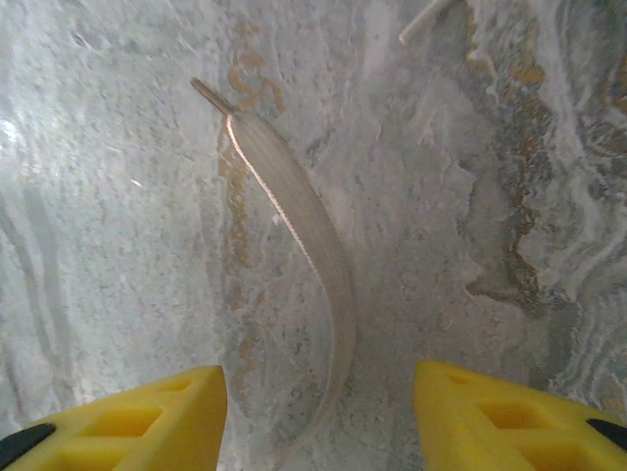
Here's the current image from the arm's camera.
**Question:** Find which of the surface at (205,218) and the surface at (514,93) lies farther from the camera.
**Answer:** surface at (205,218)

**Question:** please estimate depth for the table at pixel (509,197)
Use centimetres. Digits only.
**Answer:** 9.0

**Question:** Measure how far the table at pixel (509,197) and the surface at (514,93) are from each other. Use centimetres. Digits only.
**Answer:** 2.4

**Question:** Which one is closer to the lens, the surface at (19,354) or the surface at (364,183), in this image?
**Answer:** surface at (364,183)

